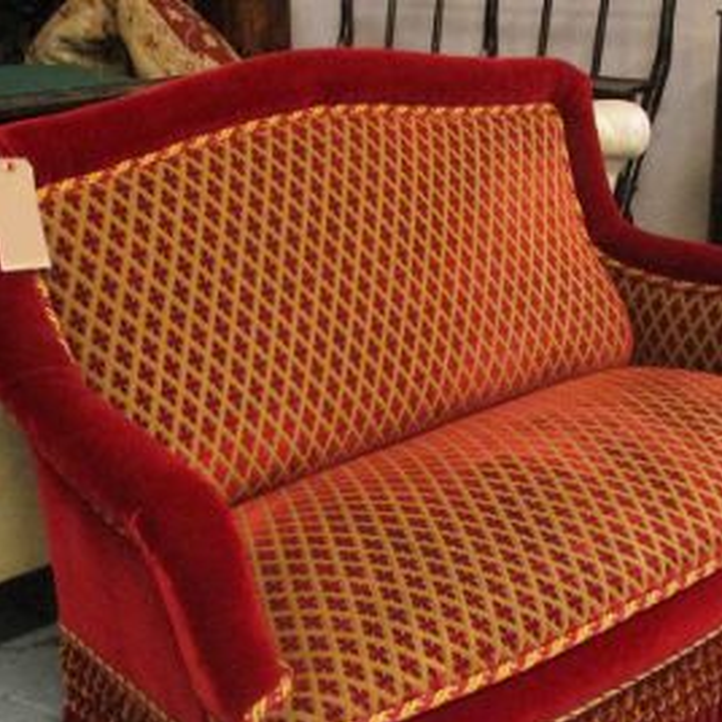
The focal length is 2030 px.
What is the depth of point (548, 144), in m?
3.22
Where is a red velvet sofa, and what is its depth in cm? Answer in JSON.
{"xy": [408, 480], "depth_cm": 272.3}
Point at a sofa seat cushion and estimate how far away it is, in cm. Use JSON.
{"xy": [529, 537], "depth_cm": 257.4}
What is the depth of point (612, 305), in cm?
323.9
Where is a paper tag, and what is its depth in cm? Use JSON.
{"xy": [14, 214], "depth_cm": 258.6}
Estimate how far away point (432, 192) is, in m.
3.00
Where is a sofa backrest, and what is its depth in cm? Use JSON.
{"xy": [330, 281], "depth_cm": 283.9}
